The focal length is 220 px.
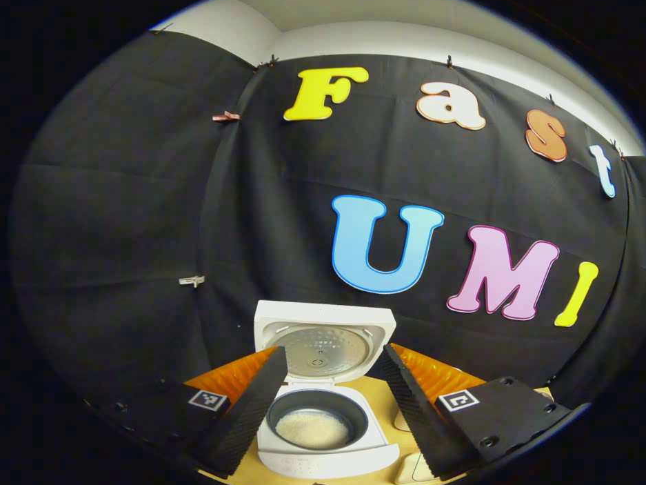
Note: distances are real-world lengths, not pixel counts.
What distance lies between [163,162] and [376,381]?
3.611ft

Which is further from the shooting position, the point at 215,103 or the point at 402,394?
the point at 215,103

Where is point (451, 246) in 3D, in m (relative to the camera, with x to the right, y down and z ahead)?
(0.368, 0.011, 0.556)

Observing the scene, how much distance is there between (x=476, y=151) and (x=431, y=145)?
147 millimetres

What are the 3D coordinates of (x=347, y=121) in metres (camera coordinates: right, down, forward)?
(0.076, -0.459, 0.634)

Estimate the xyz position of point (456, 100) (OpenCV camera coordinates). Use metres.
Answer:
(0.435, -0.547, 0.483)

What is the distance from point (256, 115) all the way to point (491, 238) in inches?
37.97

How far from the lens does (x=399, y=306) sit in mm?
608

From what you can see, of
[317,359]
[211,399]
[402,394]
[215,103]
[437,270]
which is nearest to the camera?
[211,399]

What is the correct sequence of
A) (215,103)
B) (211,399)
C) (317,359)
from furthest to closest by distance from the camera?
(215,103) > (317,359) > (211,399)

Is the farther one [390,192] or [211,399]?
[390,192]

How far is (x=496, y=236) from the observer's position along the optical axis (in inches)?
19.43

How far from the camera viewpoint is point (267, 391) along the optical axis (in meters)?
0.098

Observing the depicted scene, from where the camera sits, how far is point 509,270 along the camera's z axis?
1.547ft

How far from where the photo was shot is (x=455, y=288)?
549 mm

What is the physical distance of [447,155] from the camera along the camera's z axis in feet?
1.762

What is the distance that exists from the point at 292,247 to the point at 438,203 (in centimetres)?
47.7

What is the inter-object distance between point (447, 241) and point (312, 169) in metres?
0.490

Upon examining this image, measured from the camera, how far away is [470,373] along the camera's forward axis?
1.619ft

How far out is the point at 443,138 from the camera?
0.532 meters

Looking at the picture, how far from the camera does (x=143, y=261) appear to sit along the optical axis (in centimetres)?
55.8

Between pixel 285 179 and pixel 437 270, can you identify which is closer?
pixel 437 270

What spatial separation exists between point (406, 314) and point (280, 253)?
1.486 ft
